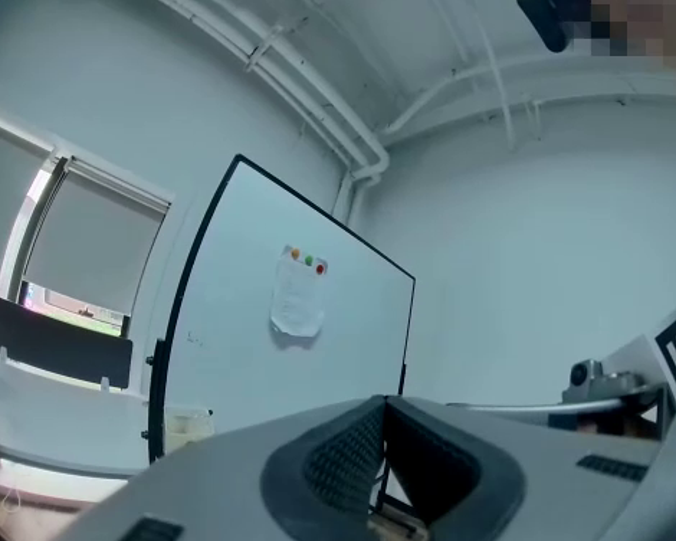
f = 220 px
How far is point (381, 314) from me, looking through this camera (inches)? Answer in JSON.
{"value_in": 43.5}
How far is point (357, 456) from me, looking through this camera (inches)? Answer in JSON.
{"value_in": 2.9}
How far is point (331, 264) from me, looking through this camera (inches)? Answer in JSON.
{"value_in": 35.0}
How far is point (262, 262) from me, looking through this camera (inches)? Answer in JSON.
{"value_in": 27.1}
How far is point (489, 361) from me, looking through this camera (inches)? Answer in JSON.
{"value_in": 39.5}
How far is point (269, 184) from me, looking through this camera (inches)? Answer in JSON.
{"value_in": 28.3}
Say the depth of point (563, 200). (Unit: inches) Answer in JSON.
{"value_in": 38.8}
